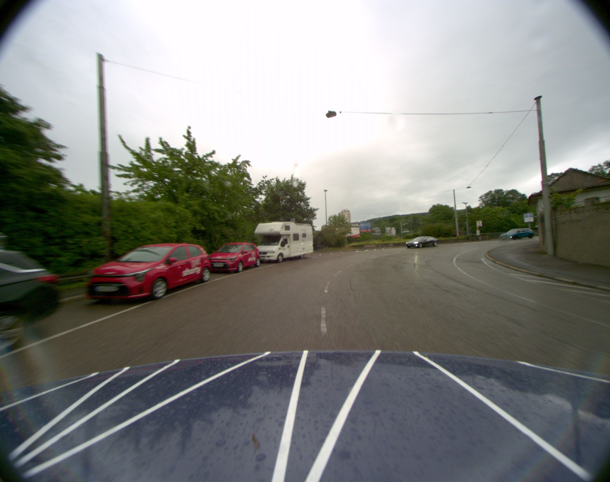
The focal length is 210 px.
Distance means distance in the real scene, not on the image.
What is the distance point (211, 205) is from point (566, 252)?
21.4 metres

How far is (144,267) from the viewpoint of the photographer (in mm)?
5674

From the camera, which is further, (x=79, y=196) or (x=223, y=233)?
(x=223, y=233)

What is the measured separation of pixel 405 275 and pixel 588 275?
772cm

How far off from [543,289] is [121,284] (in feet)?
43.9

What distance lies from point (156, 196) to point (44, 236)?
903 cm

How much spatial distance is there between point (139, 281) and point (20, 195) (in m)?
4.43

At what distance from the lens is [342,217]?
40.5m

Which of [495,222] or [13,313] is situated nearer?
[13,313]

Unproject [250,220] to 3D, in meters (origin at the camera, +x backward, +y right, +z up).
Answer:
(-22.87, -5.98, 2.45)

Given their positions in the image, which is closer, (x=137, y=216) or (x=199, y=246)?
(x=137, y=216)

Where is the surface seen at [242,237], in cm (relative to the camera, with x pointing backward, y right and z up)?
(-1736, -512, 45)

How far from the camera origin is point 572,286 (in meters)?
8.01

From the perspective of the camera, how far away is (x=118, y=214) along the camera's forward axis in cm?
1003

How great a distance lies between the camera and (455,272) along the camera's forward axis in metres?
11.7

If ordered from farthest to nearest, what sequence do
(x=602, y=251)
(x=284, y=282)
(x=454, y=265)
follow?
(x=454, y=265)
(x=602, y=251)
(x=284, y=282)

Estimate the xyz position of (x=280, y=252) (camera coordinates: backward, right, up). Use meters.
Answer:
(-15.14, -1.81, -0.64)

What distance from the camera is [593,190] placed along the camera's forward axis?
1412cm

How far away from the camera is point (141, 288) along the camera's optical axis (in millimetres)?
5188

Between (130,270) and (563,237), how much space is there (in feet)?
69.3

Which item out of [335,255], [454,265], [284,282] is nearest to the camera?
[284,282]

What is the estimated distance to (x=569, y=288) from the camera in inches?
305

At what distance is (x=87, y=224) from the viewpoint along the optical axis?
7958mm
